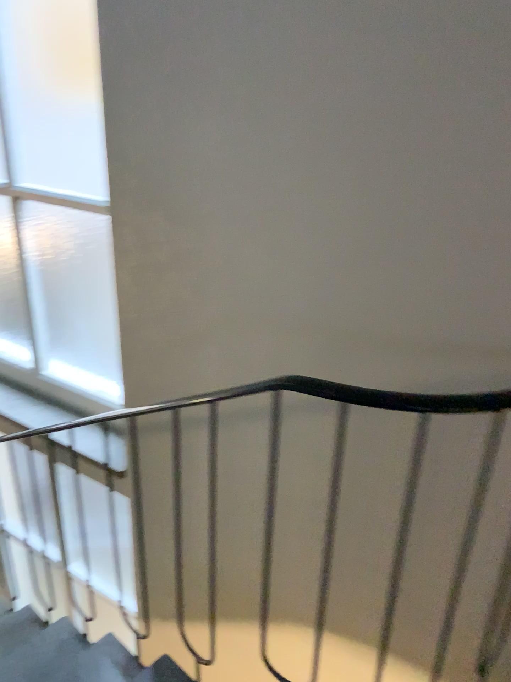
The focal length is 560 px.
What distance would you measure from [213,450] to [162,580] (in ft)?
2.63

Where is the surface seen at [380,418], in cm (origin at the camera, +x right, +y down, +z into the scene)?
(33, 22, 147)

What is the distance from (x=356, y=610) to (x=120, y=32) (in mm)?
1827

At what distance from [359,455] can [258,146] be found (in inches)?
33.6

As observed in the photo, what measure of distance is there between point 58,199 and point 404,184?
5.05ft

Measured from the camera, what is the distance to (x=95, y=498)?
296 centimetres

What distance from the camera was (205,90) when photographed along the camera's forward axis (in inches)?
57.2

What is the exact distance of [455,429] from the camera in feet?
4.46

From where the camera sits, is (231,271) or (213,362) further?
(213,362)

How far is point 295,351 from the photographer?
1557 millimetres

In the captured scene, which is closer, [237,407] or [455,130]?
[455,130]

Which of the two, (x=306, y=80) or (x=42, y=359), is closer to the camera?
(x=306, y=80)

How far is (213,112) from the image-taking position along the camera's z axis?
1460mm

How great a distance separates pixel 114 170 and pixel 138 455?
3.32 feet

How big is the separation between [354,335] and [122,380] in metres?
0.93

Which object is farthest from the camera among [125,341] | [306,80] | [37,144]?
[37,144]

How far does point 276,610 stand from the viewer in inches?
76.5

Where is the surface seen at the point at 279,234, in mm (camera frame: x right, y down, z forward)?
(65, -257, 1464)

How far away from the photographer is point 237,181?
4.87 feet

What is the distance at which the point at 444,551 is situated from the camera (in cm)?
149

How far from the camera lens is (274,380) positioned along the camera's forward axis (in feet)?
4.32

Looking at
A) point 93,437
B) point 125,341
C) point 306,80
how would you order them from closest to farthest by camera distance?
point 306,80 < point 125,341 < point 93,437

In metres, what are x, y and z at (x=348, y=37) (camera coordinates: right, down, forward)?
(0.20, -0.63, 1.21)
